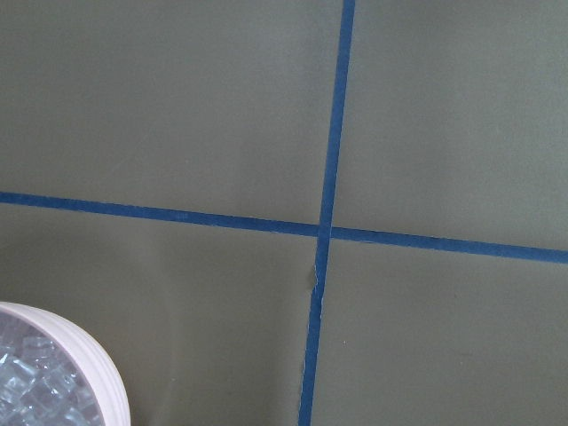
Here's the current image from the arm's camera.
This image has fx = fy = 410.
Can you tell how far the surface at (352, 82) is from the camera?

I'd say 348 millimeters.

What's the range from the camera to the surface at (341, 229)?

Estimated at 340 millimeters.

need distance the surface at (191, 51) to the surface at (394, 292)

About 270 millimeters, straight-line.

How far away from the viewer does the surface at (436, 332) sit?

Somewhere near 329 millimeters.

